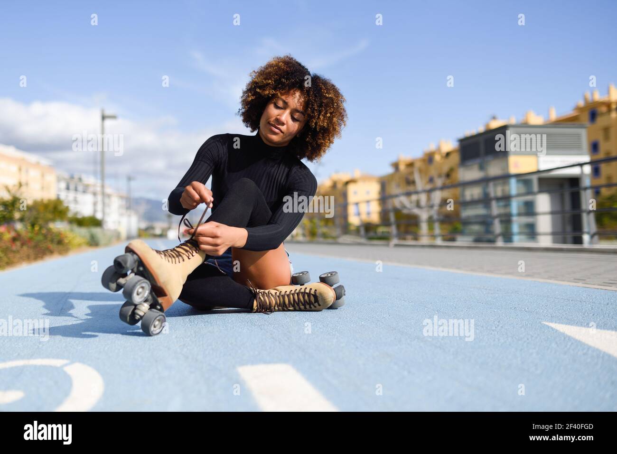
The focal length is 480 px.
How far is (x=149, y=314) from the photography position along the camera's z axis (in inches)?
83.0

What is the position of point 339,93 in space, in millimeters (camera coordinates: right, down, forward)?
(199, -865, 3090)

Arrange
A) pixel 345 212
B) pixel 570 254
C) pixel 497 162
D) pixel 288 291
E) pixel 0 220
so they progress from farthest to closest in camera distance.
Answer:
1. pixel 497 162
2. pixel 345 212
3. pixel 0 220
4. pixel 570 254
5. pixel 288 291

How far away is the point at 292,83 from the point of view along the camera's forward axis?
2.92 metres

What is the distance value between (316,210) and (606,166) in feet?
136

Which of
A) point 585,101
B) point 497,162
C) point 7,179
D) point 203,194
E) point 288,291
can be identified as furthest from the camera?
point 7,179

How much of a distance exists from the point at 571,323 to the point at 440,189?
8834mm

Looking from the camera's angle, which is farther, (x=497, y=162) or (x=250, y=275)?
(x=497, y=162)

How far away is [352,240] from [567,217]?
6659 millimetres

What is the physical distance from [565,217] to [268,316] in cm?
1405

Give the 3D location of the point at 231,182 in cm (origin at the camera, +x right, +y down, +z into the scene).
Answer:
(-46, -26, 282)

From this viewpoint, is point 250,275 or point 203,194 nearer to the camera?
point 203,194

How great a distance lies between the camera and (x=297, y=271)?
660 cm

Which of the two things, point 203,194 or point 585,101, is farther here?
point 585,101

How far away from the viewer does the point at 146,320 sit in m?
2.11

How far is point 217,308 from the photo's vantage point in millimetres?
2832

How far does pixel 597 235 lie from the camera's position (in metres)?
6.88

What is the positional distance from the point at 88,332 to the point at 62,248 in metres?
13.5

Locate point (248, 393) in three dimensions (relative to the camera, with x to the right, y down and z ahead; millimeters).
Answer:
(-177, 490, 1404)

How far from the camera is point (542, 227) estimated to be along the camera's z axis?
16469 millimetres

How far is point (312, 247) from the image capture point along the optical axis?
14.6 metres

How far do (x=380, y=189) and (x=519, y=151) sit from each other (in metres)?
16.5
